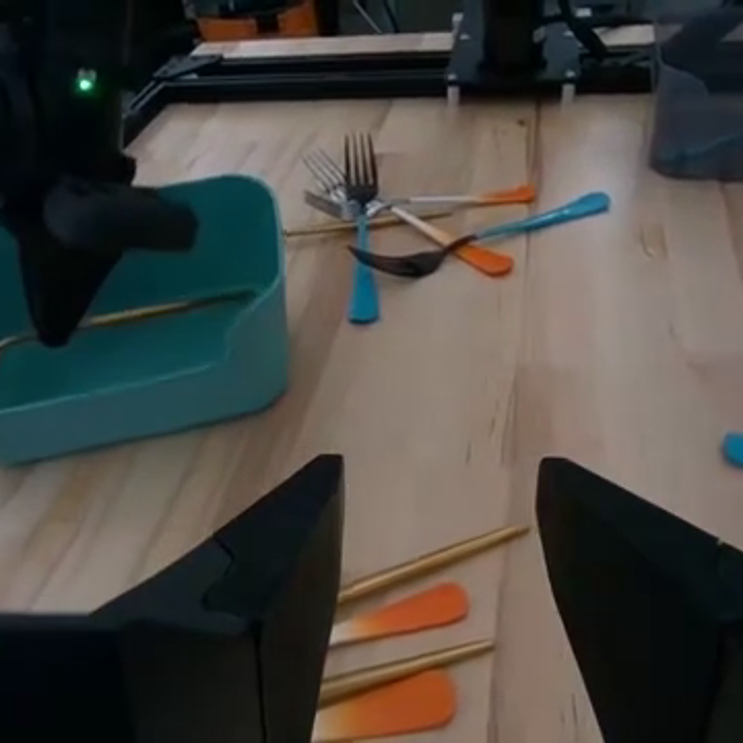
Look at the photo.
Query: up/down in my cam frame to face the gold utensil located at <448, 556>
(1) down
(2) up
Result: 1
Query: remaining fingertip advance to the gold utensil located at <448, 556>?
(1) 15.4 centimeters
(2) 26.9 centimeters
Result: 1
